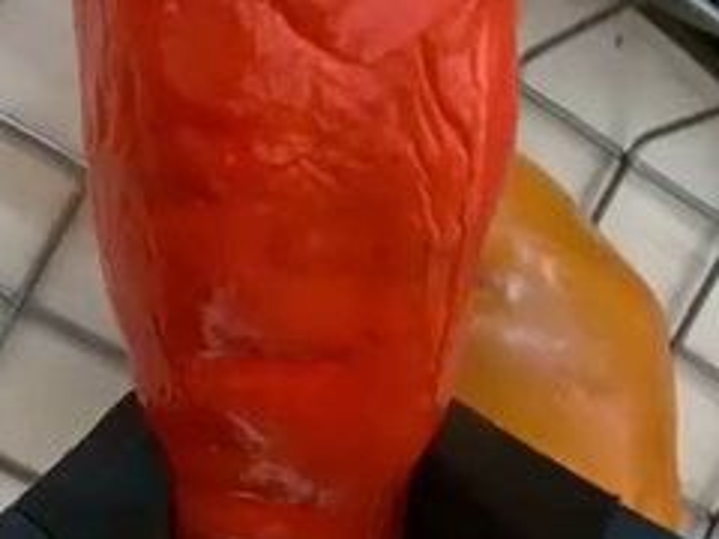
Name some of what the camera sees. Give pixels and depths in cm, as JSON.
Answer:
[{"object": "long orange-red toy carrot", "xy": [289, 127], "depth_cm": 7.5}, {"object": "orange fruit", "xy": [573, 381], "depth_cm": 13.6}]

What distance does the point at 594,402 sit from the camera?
137 mm

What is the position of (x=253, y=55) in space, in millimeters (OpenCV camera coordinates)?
(-8, -16, 72)

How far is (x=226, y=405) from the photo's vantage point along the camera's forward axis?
0.271ft

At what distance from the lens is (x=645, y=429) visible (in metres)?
0.142

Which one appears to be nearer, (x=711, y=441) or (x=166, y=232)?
(x=166, y=232)

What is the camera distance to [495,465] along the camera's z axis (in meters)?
0.086

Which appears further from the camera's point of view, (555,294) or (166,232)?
(555,294)

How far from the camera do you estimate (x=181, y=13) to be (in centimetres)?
7.1

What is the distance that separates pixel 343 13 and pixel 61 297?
105 mm

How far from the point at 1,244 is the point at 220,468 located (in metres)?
0.090

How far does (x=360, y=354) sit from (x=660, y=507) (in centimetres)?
7.9

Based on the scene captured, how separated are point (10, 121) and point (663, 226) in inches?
5.01

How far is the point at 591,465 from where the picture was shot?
0.137m

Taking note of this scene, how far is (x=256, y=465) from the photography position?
8.4 centimetres

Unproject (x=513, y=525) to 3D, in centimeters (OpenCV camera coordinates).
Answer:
(1.1, 1.9, 7.5)

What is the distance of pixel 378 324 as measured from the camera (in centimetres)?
8.2
